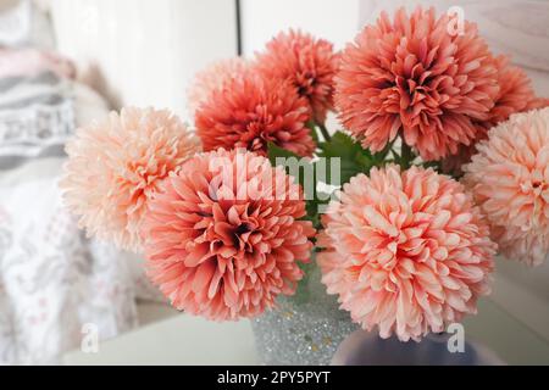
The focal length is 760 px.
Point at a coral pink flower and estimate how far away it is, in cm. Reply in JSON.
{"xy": [405, 251], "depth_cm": 39.1}
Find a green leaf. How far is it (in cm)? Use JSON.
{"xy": [347, 157], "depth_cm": 50.1}
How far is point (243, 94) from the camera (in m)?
0.487
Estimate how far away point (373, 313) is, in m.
0.393
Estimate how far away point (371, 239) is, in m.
0.391
